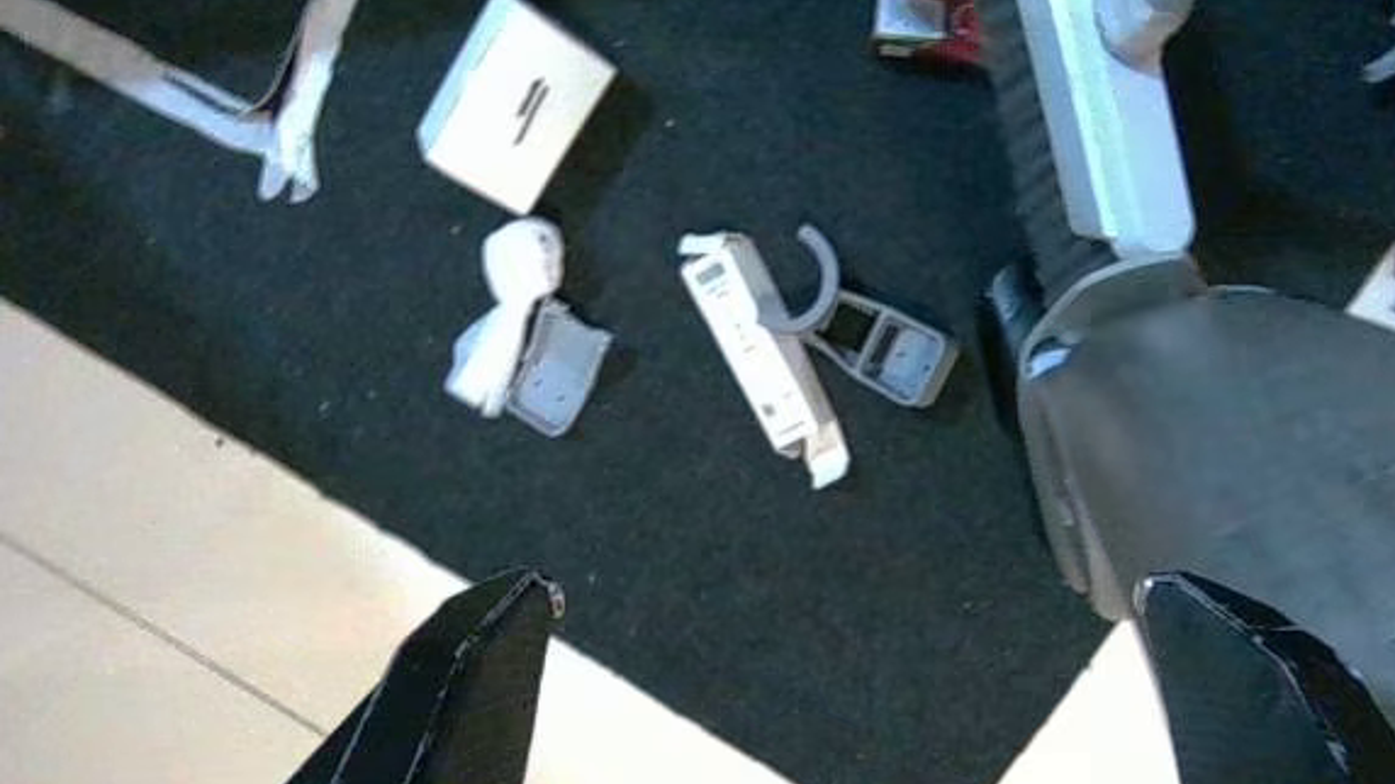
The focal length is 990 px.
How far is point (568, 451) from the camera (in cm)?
65.8
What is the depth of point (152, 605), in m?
0.741
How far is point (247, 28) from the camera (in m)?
0.620
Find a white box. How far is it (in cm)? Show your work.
Location: (517, 98)
Opposite edges: (460, 184), (558, 27)
Span in pixels = √((558 − 460)² + (184 − 27)²) = 185 px
Actual span ≈ 10.3 cm
Depth = focal length × actual span ÷ span in pixels = 990 × 10.3 ÷ 185 = 55.1 cm
